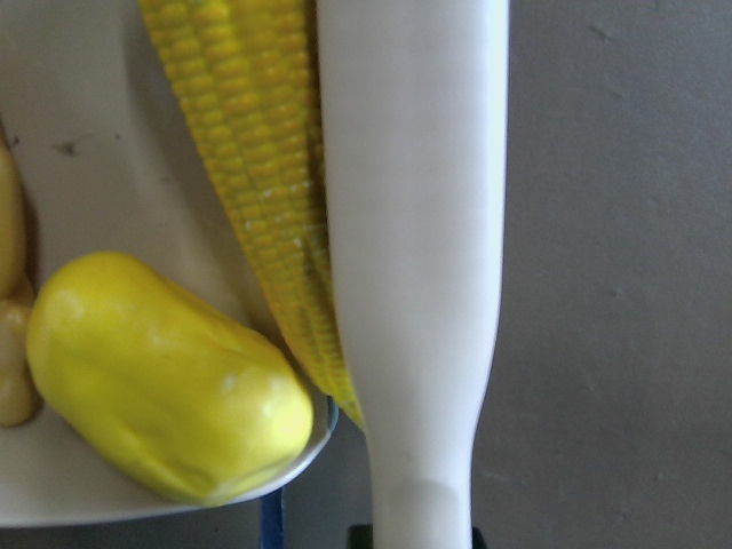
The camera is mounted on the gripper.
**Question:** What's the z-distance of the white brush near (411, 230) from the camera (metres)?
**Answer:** 0.105 m

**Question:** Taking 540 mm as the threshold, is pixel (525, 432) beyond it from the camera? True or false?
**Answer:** False

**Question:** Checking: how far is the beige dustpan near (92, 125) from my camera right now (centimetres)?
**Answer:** 17.9 cm

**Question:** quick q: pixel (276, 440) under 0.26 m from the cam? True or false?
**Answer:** True

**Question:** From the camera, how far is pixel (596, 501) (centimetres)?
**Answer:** 23.5 cm

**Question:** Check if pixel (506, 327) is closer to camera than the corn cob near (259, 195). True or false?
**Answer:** False

